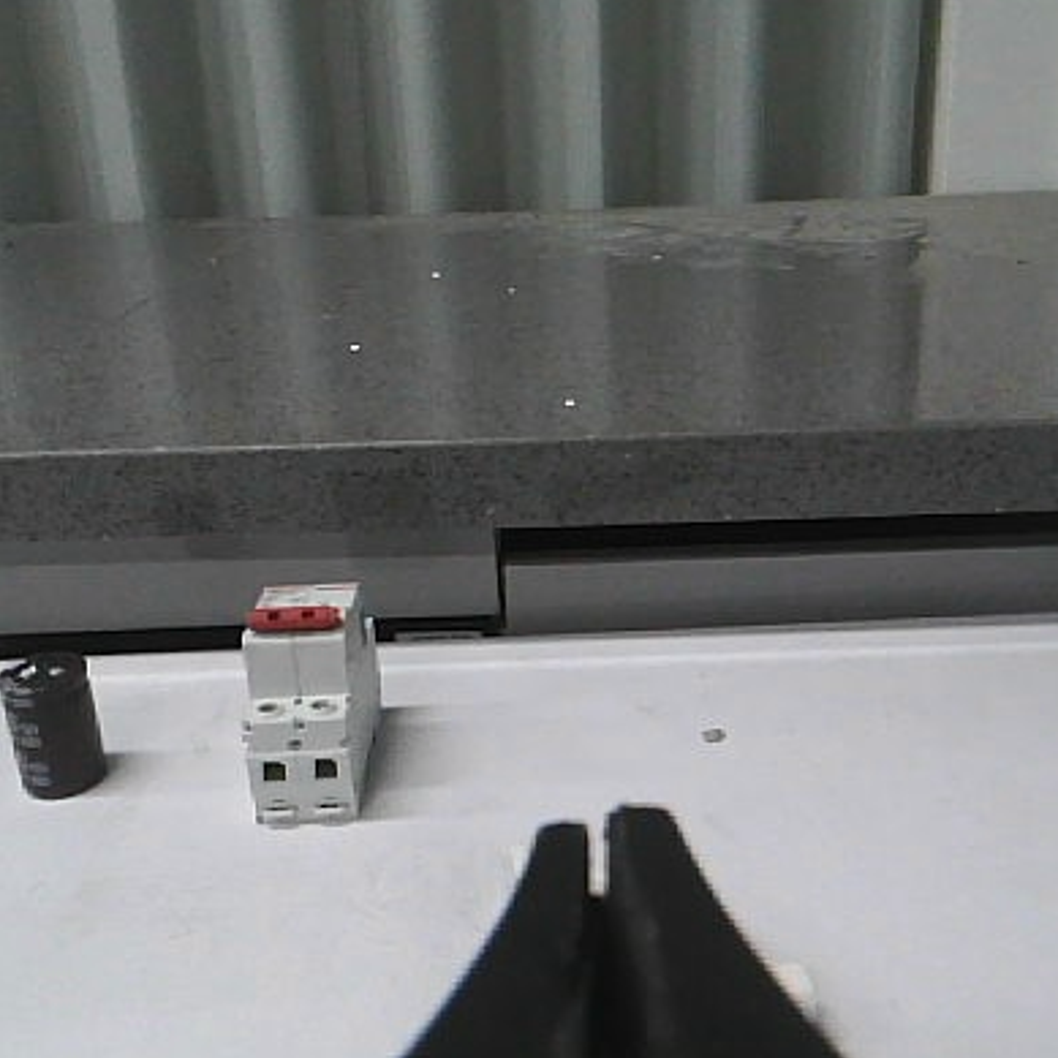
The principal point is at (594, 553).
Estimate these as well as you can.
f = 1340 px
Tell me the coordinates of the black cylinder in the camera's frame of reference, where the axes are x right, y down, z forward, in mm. (-192, 48, 469)
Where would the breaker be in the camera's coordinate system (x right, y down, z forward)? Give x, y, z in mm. (-97, 37, 460)
